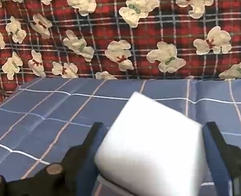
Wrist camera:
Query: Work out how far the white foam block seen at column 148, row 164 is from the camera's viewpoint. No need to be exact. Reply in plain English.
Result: Along the camera's viewing axis, the white foam block seen at column 148, row 164 is 0.10 m out.
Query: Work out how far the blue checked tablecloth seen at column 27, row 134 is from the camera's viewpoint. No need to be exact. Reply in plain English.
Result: Along the camera's viewing axis, the blue checked tablecloth seen at column 27, row 134 is 0.31 m out.
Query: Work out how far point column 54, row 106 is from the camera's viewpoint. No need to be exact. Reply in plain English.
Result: Along the camera's viewing axis, point column 54, row 106 is 0.39 m out.
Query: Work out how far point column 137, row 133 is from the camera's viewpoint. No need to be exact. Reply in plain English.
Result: Along the camera's viewing axis, point column 137, row 133 is 0.11 m out.
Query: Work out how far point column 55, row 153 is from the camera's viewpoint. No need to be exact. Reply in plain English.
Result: Along the camera's viewing axis, point column 55, row 153 is 0.27 m out.
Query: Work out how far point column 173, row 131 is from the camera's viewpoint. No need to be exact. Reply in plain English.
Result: Along the camera's viewing axis, point column 173, row 131 is 0.11 m out.
